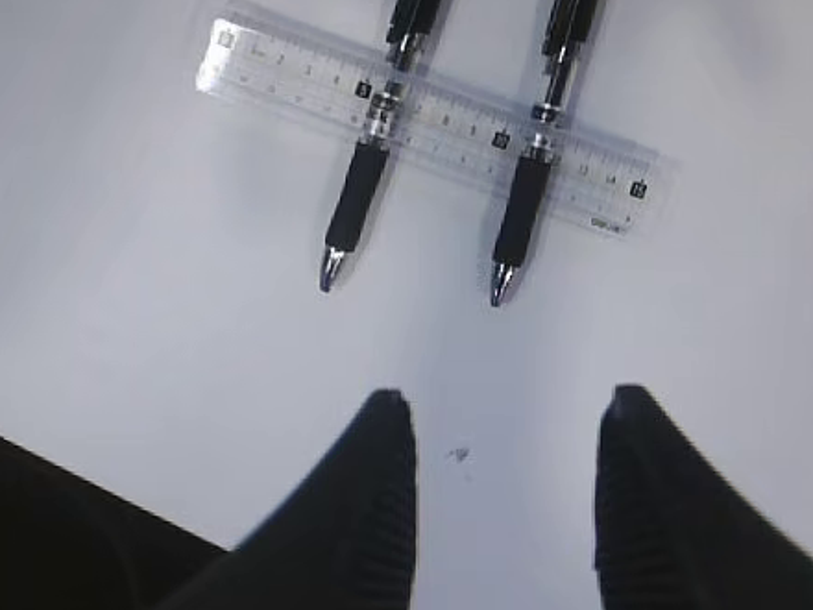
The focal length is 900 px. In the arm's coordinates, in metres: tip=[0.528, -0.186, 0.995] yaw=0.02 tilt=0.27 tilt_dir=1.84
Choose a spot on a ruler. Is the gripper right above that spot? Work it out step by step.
Ruler: at (431, 115)
Spot straight below the gripper: (527, 203)
Offset right in the image ≈ -0.033 m
Offset up in the image ≈ 0.030 m
Image right, in the arm's axes = (cos(yaw), sin(yaw)) = (cos(0.02), sin(0.02)) = (1.000, 0.020)
Image up, in the arm's axes = (-sin(yaw), cos(yaw)) = (-0.020, 1.000)
Move = offset right × image right + offset up × image up = -0.033 × (1.000, 0.020) + 0.030 × (-0.020, 1.000) = (-0.034, 0.029) m
Target = tip + move = (0.528, -0.186) + (-0.034, 0.029) = (0.494, -0.157) m
Distance to move = √((-0.034)² + 0.029²) = 0.045 m
Lined up (within 0.02 m)? 0.045 ≥ 0.02, so no
